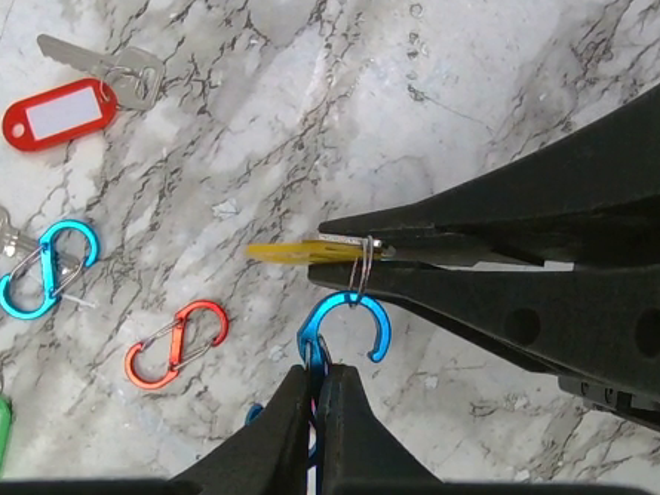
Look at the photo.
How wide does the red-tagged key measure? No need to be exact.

22 mm

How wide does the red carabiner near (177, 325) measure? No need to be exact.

19 mm

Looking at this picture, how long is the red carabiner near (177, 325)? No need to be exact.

52 mm

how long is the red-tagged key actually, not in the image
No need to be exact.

49 mm

